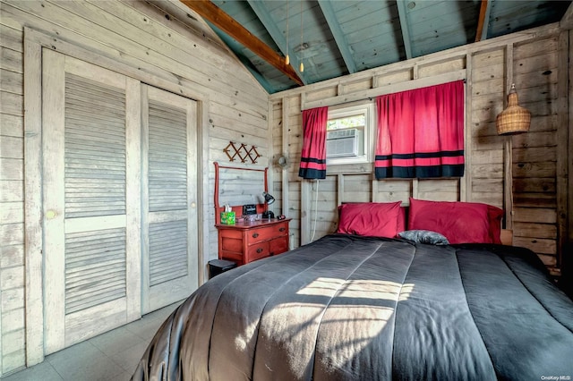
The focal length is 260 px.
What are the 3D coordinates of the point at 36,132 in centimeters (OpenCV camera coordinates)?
(-165, -38, 170)

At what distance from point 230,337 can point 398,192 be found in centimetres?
240

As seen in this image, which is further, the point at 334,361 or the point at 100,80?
the point at 100,80

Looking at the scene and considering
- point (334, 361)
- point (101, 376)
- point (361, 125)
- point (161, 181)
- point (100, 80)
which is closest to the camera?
point (334, 361)

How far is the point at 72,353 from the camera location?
178 centimetres

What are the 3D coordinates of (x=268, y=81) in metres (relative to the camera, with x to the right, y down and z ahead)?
(-0.26, -1.55, 3.66)

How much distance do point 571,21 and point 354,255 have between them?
257 cm

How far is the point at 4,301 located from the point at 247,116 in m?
2.75

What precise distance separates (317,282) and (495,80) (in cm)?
264

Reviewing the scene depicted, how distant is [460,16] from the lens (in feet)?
7.68

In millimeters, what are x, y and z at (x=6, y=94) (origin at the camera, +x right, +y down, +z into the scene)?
(-1741, -599, 1600)

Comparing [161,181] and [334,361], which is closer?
[334,361]

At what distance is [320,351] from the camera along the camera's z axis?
2.75 feet

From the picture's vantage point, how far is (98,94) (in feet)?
6.67

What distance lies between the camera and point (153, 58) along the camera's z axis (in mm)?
2383

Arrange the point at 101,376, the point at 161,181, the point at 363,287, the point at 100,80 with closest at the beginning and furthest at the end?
the point at 363,287
the point at 101,376
the point at 100,80
the point at 161,181

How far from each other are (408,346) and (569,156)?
2.44 m

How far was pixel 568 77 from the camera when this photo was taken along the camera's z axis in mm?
2111

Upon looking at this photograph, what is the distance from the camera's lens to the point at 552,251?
7.29 ft

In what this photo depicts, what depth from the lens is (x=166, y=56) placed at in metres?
2.48

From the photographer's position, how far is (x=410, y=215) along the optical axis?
8.18ft

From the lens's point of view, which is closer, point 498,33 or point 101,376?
point 101,376

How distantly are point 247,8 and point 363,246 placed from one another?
259 cm
